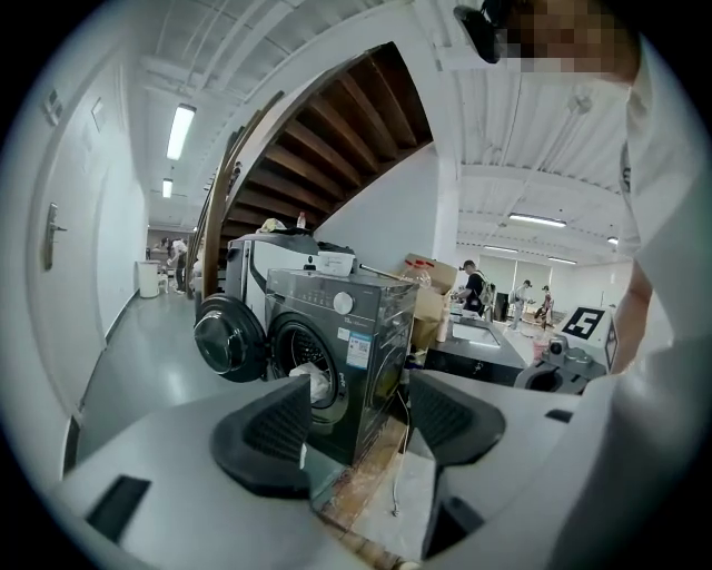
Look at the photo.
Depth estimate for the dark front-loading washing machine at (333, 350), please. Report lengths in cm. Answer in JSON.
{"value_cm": 52.3}
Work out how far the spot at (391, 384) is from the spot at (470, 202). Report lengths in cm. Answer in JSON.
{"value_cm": 384.1}
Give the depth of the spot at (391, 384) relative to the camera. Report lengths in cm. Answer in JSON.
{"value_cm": 74.9}
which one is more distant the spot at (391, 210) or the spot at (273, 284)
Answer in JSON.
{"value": "spot at (391, 210)"}
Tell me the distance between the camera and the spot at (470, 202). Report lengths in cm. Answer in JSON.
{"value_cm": 292.5}
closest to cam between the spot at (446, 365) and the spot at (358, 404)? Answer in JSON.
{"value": "spot at (358, 404)"}
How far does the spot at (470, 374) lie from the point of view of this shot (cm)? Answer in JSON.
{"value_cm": 65.1}
